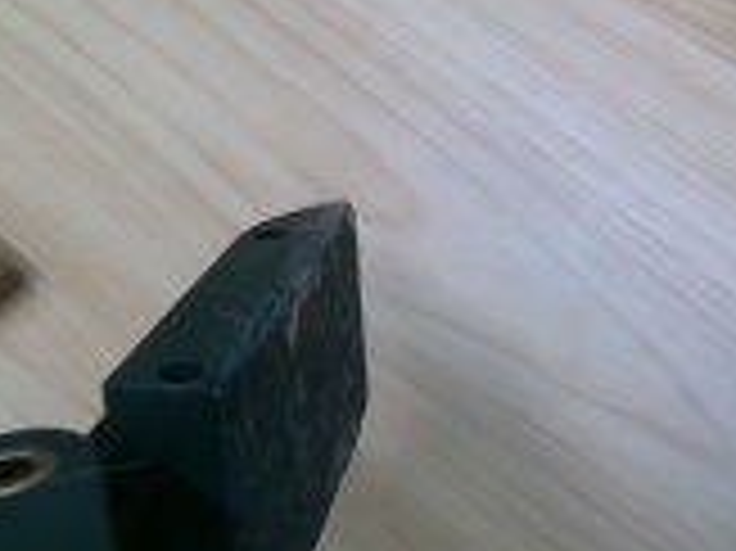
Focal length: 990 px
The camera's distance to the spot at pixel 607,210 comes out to 12.5 cm.
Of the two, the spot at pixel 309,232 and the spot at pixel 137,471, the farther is the spot at pixel 309,232.
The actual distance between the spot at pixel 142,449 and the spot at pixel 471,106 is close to 8.0 cm.
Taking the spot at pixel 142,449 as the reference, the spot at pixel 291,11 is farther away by 7.8 cm.
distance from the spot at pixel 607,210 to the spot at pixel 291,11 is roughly 5.7 cm
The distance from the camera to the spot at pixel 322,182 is 13.4 cm.
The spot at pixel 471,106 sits 13.6 cm from the camera.
